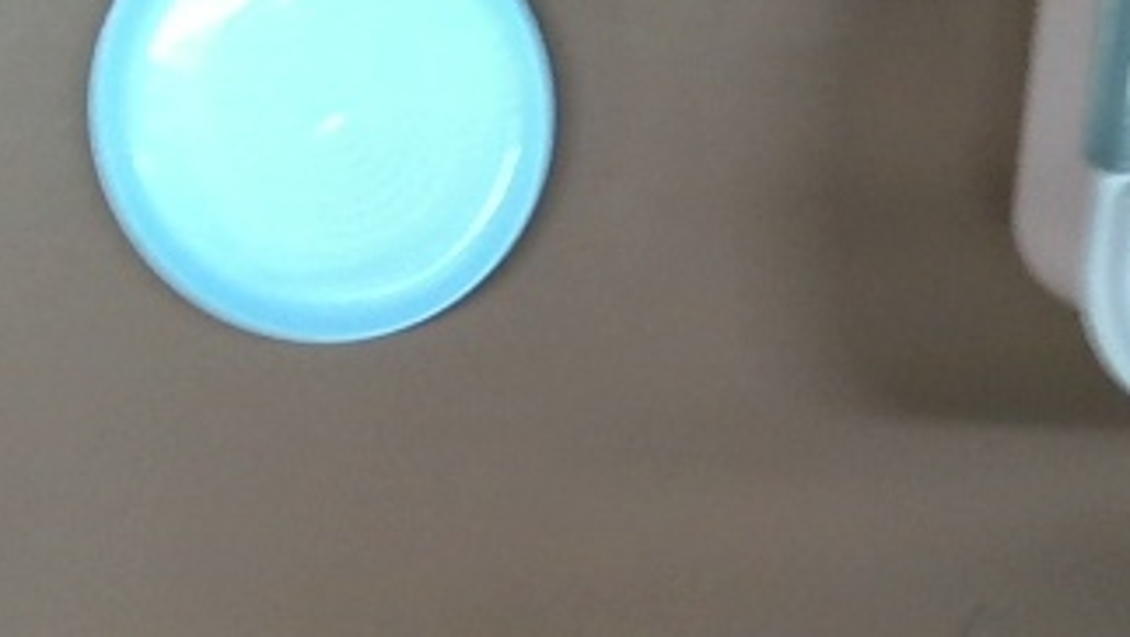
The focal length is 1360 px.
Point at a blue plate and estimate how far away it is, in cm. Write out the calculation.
Location: (323, 85)
Edge pixels: (92, 110), (551, 110)
Span in the image = 551 − 92 = 459 px
Real span ≈ 18.6 cm
Distance from the camera = focal length × real span / span in the image = 1360 × 18.6 / 459 = 55.1 cm
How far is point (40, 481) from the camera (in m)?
0.600
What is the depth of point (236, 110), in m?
0.557
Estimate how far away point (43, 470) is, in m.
0.599
